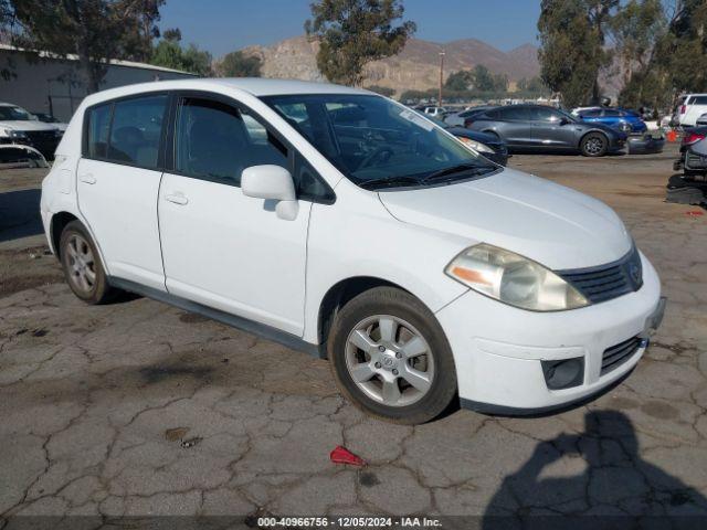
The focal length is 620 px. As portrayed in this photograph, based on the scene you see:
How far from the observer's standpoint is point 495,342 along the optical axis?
2699 millimetres

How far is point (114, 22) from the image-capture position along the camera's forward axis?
3119cm

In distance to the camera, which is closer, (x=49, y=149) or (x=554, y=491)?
(x=554, y=491)

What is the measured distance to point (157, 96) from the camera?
13.4 ft

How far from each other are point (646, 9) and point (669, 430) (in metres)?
42.2

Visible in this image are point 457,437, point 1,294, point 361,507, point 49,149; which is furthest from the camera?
point 49,149

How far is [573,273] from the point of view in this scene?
2.83 metres

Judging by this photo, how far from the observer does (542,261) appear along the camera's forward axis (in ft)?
9.17

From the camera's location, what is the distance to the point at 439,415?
312 centimetres

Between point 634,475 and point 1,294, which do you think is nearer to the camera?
point 634,475

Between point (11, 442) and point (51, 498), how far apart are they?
61 centimetres

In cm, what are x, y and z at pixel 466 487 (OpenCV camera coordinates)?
(49, 96, 269)

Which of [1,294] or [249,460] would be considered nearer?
[249,460]

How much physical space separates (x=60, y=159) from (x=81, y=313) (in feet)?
3.89

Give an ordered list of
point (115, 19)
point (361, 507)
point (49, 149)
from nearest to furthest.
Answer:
point (361, 507)
point (49, 149)
point (115, 19)

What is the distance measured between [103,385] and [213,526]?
1517 millimetres

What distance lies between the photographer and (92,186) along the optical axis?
14.4 ft

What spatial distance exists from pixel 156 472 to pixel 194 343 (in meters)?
1.44

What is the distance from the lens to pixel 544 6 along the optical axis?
4094 centimetres

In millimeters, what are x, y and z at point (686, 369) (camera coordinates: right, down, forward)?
(1998, 626, 3738)

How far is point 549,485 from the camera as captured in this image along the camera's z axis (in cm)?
271

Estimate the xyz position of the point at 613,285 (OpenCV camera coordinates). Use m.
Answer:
(1.24, 0.10, 2.97)

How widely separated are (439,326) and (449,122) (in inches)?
656
